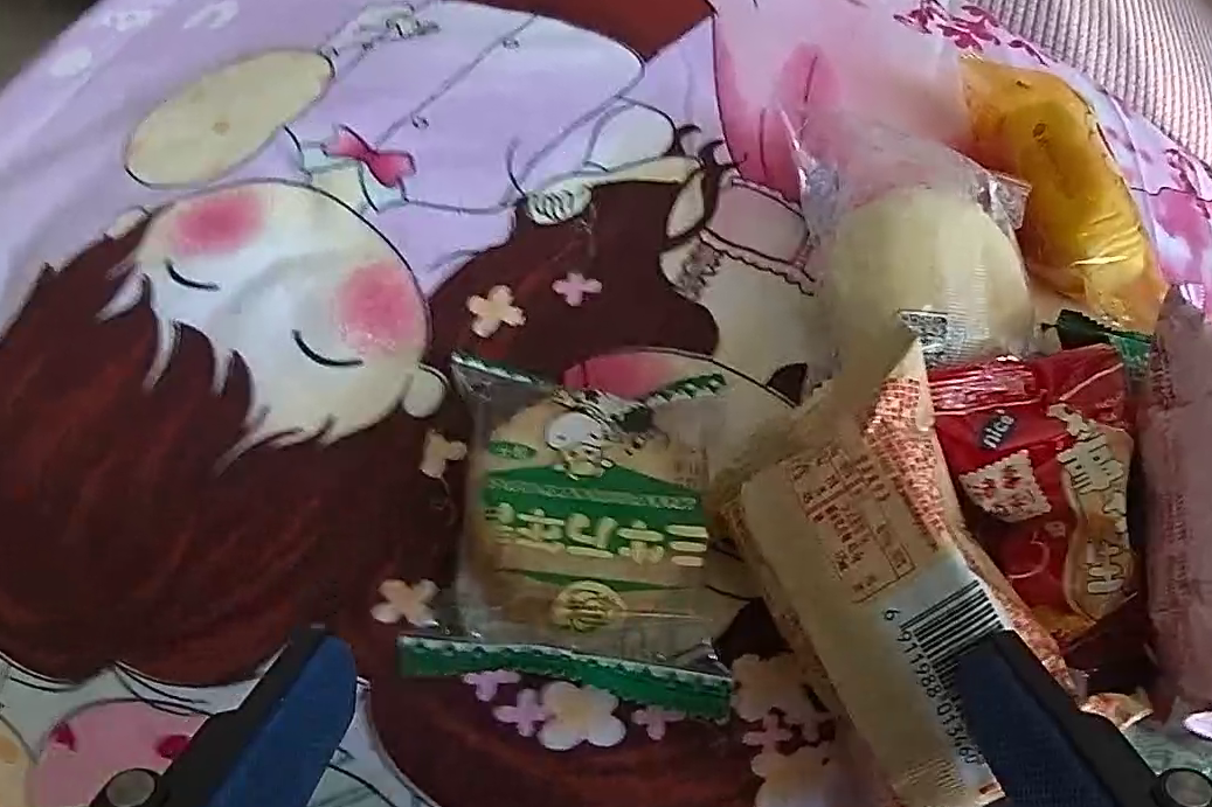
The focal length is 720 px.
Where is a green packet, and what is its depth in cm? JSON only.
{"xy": [582, 575], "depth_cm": 13.6}
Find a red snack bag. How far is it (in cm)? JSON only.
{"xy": [1037, 437], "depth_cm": 14.6}
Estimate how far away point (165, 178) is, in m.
0.164
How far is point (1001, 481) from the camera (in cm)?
14.7
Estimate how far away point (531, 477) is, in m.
0.142
